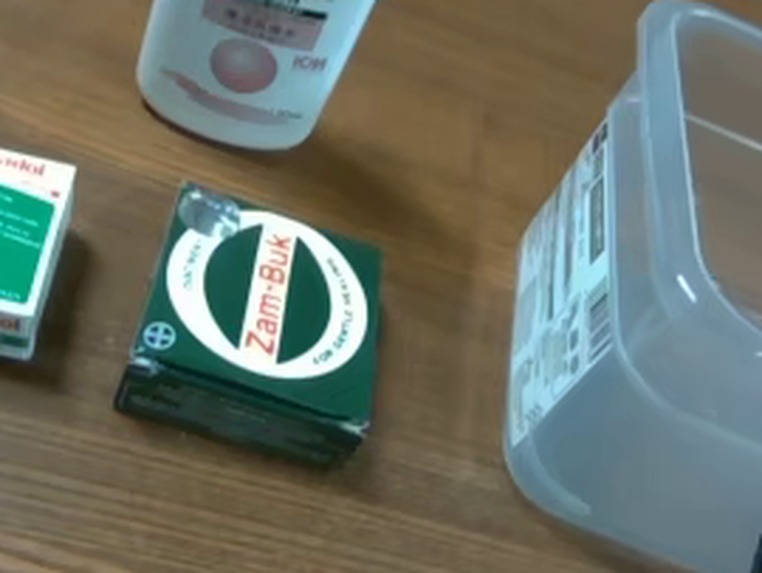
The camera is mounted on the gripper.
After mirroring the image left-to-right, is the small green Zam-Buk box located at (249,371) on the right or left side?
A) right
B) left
A
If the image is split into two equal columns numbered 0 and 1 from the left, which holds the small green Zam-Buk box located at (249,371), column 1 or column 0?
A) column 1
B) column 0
B
